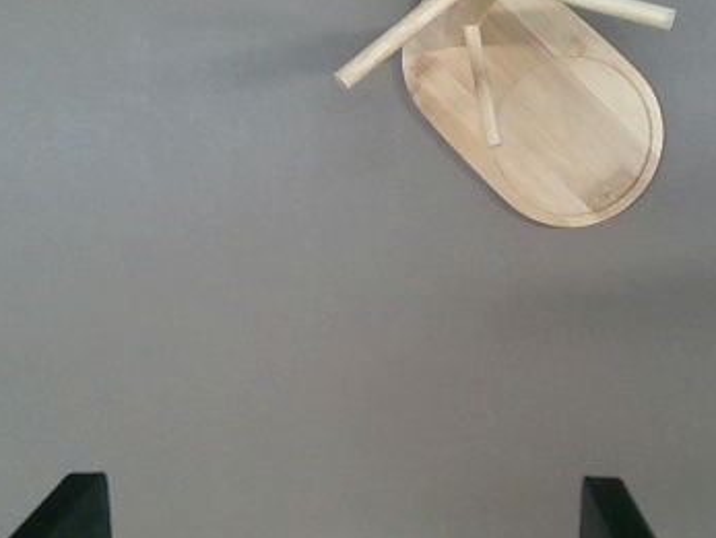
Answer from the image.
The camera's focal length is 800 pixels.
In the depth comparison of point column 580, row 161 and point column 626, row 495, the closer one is point column 626, row 495.
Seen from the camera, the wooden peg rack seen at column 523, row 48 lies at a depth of 58 centimetres.
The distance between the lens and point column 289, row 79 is 61 centimetres.
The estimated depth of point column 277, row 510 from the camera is 66 centimetres.
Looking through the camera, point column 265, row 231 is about 63 centimetres away.
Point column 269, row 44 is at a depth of 60 centimetres.
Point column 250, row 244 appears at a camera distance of 63 centimetres.
